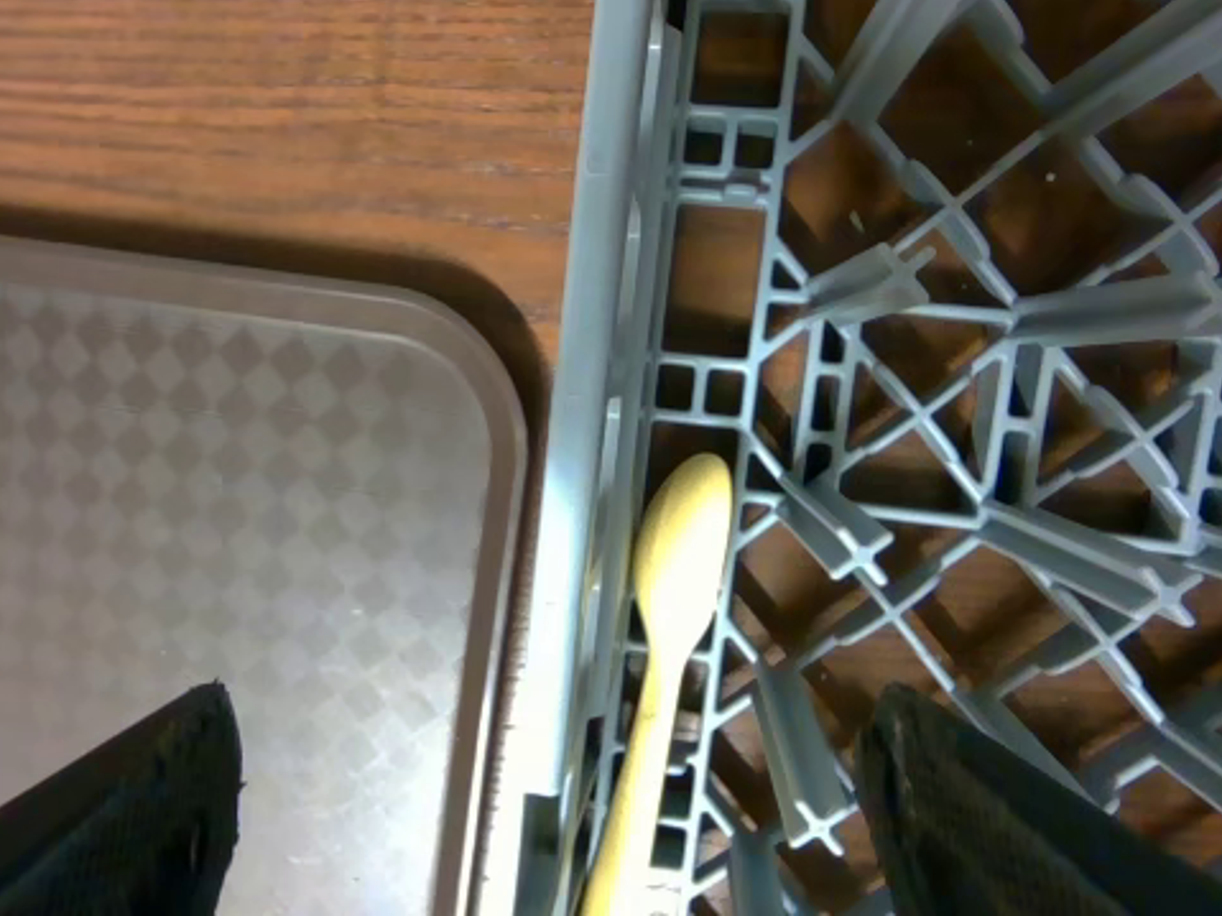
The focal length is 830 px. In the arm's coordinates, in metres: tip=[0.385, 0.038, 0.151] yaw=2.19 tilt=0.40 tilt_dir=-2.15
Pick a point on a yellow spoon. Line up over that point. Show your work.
Yellow spoon: at (682, 544)
Spot straight below the gripper: (591, 618)
Error right in the image ~ 0.018 m
Error up in the image ~ 0.004 m
Image right, in the arm's axes = (cos(yaw), sin(yaw)) = (cos(2.19), sin(2.19)) = (-0.580, 0.814)
Image up, in the arm's axes = (-sin(yaw), cos(yaw)) = (-0.814, -0.580)
Move = error right * image right + error up * image up = 0.018 * (-0.580, 0.814) + 0.004 * (-0.814, -0.580) = (-0.014, 0.012) m
Target = tip + move = (0.385, 0.038) + (-0.014, 0.012) = (0.371, 0.050) m
Distance to move = sqrt((-0.014)**2 + 0.012**2) = 0.018 m
Lined up to begin with (within 0.02 m)? 0.018 < 0.02, so yes
